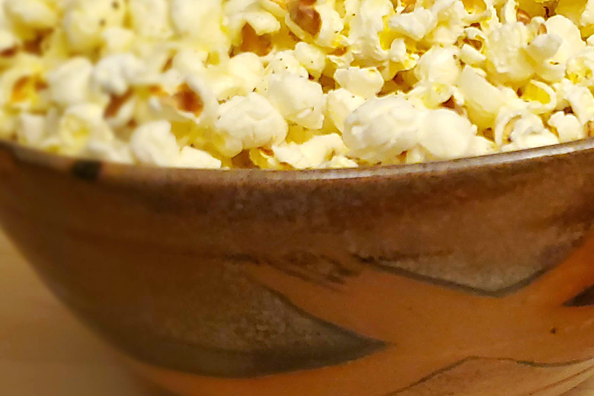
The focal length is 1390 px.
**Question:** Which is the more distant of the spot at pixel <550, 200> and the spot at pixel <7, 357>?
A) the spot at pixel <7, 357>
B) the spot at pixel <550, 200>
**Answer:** A

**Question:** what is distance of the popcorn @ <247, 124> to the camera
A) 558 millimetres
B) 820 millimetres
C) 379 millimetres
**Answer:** C

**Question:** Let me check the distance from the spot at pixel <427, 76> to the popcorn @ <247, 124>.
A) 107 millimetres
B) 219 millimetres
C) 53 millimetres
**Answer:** C

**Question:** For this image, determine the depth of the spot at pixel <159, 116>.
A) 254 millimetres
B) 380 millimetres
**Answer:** B

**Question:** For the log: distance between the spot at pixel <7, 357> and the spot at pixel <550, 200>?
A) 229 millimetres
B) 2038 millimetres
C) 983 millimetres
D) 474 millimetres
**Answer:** A

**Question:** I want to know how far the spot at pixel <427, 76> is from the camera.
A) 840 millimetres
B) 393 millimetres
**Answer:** B

